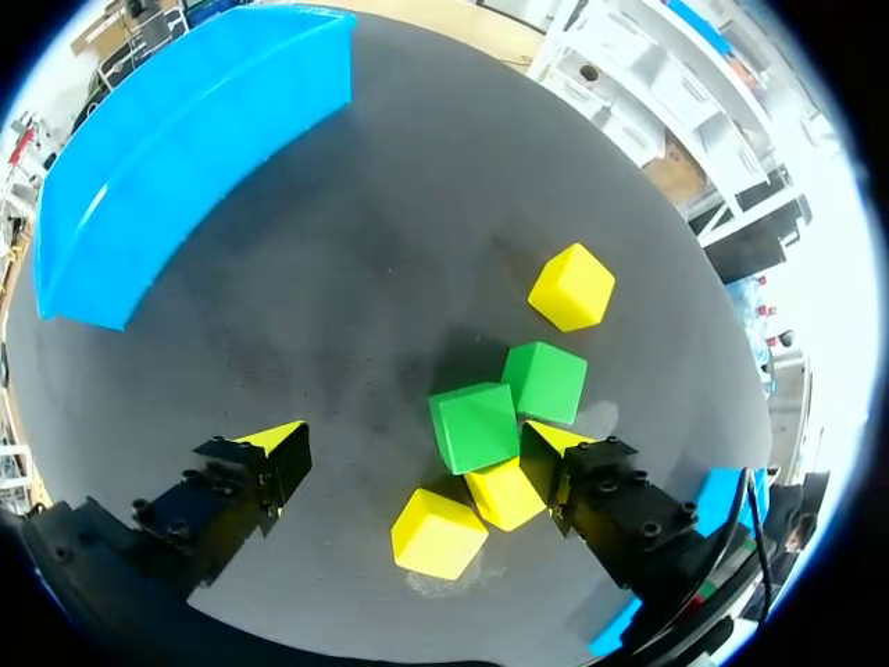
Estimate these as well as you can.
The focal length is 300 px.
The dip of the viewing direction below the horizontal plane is 76°.
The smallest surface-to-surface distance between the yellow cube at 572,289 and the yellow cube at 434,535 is 9.7 cm.
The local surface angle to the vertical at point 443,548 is 89°.
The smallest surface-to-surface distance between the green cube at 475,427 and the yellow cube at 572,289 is 4.8 cm.
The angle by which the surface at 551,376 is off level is 1°.
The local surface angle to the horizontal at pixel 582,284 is 5°.
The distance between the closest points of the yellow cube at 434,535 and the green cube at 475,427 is 1.7 cm.
